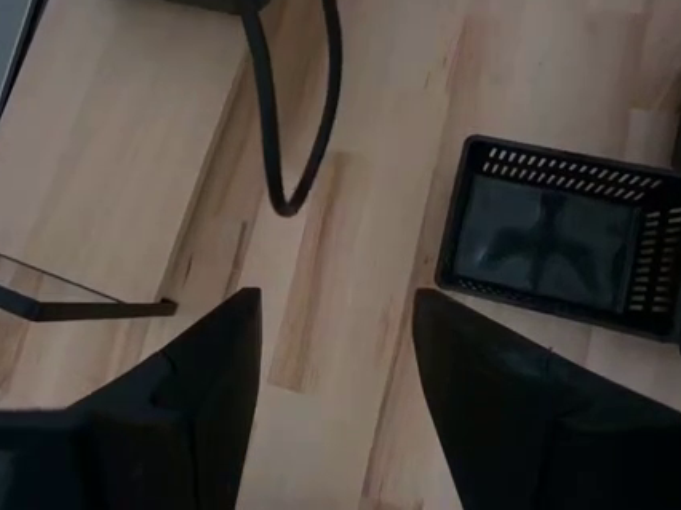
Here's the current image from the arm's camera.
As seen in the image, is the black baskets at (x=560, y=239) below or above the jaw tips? Above
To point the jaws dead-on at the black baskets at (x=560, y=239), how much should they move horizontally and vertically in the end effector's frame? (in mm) Right: 191 millimeters / down: 90 millimeters
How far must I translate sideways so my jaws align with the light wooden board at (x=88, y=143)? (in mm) Left: 187 millimeters
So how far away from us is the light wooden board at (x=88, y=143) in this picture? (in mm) About 430 millimeters
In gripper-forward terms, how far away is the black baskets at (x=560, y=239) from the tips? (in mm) About 276 millimeters
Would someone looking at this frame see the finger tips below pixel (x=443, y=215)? Yes
